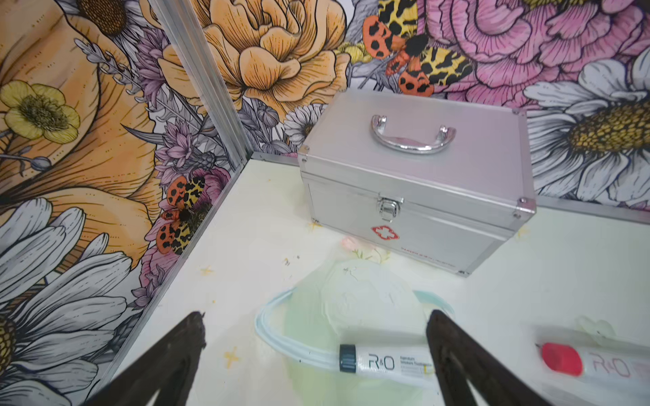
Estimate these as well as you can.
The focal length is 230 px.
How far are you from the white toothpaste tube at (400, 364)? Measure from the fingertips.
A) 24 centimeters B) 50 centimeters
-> A
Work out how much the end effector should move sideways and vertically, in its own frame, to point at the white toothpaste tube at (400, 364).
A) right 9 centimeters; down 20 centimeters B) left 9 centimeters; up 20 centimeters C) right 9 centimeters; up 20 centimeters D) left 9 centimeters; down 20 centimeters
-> A
